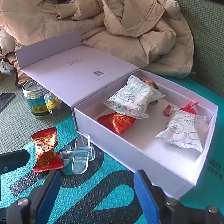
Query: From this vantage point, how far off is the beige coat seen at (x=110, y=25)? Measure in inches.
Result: The depth is 16.3 in.
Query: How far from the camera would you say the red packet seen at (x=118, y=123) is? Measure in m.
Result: Close to 0.271 m.
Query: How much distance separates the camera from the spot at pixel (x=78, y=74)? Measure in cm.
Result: Somewhere near 32.0 cm.
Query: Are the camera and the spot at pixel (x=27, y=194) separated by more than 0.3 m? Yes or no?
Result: No
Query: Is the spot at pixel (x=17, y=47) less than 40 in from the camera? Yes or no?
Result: Yes
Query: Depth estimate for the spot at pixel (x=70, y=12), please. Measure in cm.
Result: Close to 39.8 cm.
